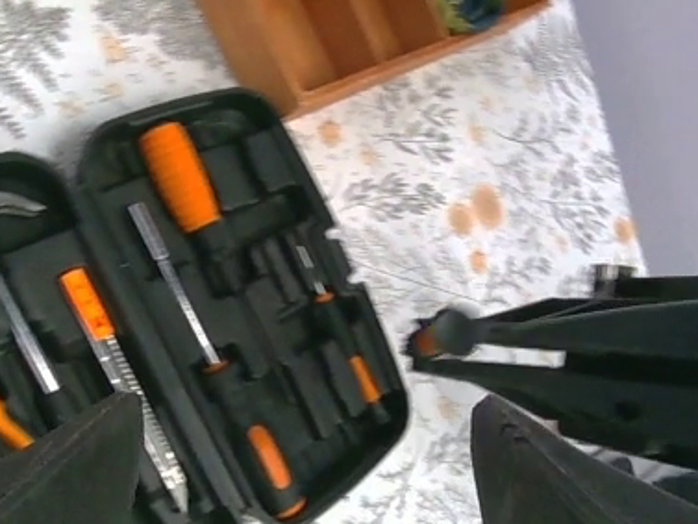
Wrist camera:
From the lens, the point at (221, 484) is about 15 in away.
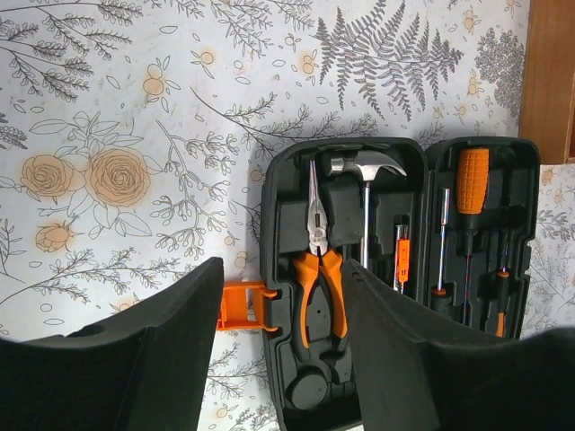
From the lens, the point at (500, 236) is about 14 in away.
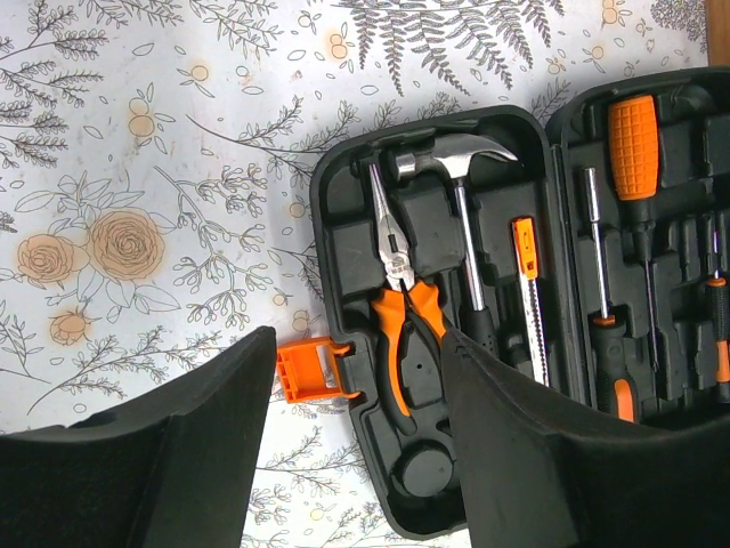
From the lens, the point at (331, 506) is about 12 in away.
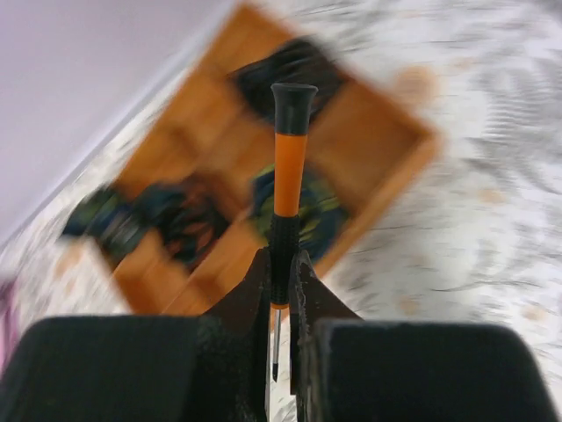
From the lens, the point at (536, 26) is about 11 in away.
